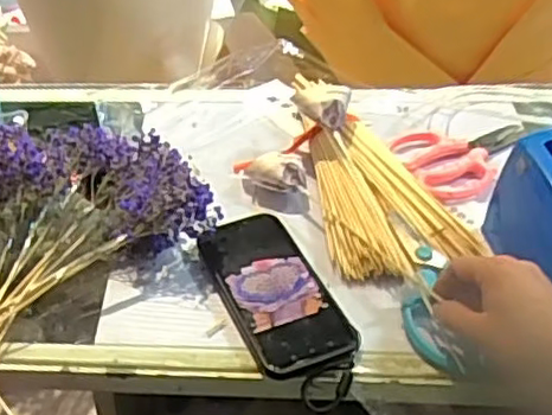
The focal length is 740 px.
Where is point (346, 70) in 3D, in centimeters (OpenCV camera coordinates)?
(10.4, -20.6, 112.6)

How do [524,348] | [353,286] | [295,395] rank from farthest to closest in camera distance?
1. [353,286]
2. [295,395]
3. [524,348]

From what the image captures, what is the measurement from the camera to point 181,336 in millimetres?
570

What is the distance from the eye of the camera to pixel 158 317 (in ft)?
1.911

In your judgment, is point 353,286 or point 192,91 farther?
point 192,91

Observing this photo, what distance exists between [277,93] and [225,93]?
5.8cm

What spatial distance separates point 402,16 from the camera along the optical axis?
0.969 metres

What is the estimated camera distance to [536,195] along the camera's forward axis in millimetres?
598

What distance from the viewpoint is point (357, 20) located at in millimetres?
1018

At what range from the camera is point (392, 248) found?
605mm

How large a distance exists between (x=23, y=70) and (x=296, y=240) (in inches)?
36.38

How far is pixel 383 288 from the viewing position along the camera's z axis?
606mm

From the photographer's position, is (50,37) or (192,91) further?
(50,37)

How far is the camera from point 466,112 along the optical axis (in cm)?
81.0

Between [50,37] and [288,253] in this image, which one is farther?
[50,37]

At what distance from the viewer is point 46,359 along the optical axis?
1.769ft

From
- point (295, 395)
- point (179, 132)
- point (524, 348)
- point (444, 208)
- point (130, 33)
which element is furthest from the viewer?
point (130, 33)

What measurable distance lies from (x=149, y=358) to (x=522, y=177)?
12.70 inches

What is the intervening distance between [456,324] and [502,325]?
4.4 centimetres

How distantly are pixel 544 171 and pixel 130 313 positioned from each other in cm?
33.6

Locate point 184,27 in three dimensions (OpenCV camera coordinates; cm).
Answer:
(-16.1, -31.5, 128.0)

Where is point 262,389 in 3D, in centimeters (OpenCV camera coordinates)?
(-1.1, 13.4, 55.2)
